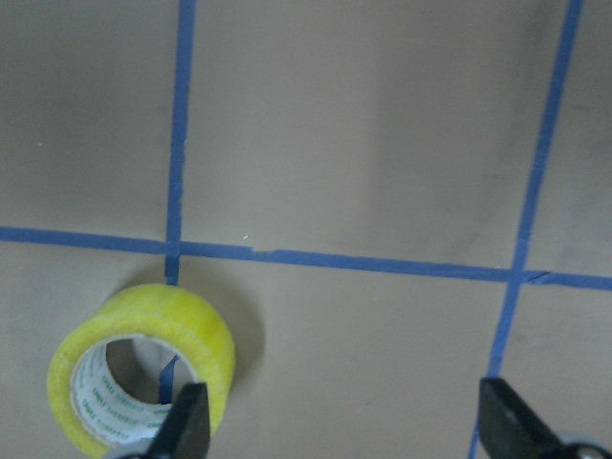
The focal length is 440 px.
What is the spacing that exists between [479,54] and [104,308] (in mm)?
291

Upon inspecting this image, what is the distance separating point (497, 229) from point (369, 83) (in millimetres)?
135

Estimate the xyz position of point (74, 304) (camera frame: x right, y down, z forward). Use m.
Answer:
(-0.164, 0.052, 0.312)

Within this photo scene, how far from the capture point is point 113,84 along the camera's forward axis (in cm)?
28.3

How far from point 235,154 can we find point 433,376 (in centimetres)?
21.6

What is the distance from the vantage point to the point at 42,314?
31.3 centimetres

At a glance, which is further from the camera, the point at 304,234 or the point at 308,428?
the point at 308,428

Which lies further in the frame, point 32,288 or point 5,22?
point 32,288

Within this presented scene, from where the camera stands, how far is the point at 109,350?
32.1cm

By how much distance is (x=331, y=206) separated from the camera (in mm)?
303

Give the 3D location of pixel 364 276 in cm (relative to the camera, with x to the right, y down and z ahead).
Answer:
(4.1, 3.2, 31.4)

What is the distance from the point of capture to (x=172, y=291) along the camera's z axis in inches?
11.94

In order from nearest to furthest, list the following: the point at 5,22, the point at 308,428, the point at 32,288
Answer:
the point at 5,22 < the point at 32,288 < the point at 308,428

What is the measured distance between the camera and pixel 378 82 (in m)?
0.288

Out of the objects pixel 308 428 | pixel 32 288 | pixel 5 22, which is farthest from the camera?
pixel 308 428

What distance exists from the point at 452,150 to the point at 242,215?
149 mm

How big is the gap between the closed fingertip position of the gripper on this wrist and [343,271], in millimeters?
156

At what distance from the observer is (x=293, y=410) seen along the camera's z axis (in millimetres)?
333

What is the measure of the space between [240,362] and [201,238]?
0.096 meters

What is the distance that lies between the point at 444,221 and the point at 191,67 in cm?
19.6

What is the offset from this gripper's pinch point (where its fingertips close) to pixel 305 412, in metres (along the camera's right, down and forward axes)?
(-0.013, 0.079, 0.173)

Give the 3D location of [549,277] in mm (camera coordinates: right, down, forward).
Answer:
(174, 34, 319)

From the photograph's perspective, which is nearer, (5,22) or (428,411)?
(5,22)

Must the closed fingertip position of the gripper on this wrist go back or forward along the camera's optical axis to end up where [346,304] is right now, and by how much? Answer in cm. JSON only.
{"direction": "forward", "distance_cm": 15.7}

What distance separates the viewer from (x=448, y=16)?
0.924 feet

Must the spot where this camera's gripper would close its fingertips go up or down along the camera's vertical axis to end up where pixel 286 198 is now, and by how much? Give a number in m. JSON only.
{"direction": "up", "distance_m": 0.080}

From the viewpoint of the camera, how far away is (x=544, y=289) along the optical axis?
1.052 ft
